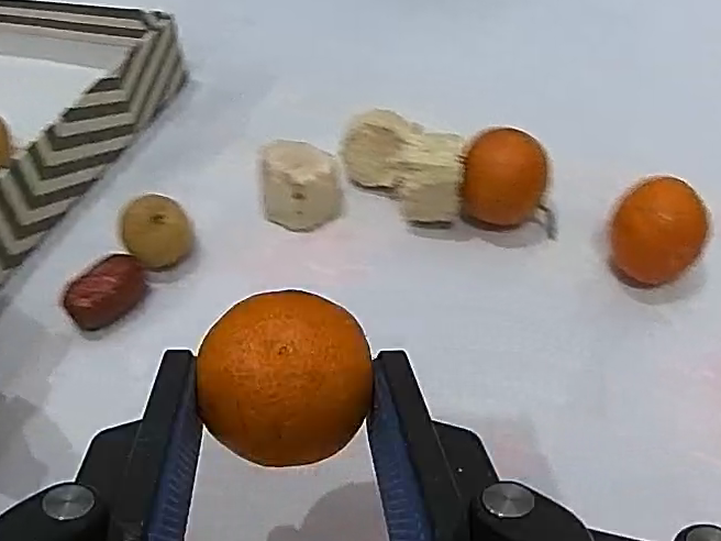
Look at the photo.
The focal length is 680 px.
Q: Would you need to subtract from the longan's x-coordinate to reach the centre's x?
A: no
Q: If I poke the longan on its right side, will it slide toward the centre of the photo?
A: no
